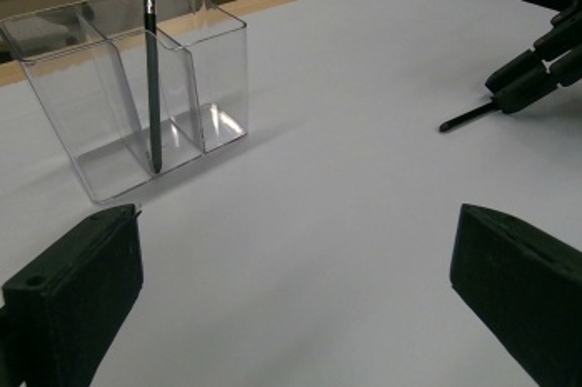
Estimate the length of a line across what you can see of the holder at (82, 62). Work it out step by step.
Physical size ≈ 12.7 cm
Opposite edges: (49, 114), (237, 20)
Size in pixels = √((237 − 49)² + (114 − 20)²) = 210 px
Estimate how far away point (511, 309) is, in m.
0.07
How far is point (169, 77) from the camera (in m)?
0.21
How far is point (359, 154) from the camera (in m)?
0.27
